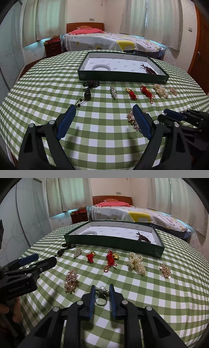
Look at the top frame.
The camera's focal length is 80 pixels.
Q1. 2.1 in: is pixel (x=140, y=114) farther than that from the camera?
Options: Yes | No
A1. Yes

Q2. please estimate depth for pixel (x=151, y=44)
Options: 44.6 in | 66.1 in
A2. 44.6 in

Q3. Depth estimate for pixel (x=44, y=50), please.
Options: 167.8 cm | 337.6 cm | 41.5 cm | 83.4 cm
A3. 167.8 cm

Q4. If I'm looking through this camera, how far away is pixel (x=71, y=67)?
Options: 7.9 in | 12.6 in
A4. 12.6 in

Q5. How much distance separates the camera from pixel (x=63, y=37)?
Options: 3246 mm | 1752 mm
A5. 1752 mm

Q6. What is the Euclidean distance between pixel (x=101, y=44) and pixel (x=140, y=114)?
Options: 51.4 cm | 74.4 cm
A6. 74.4 cm

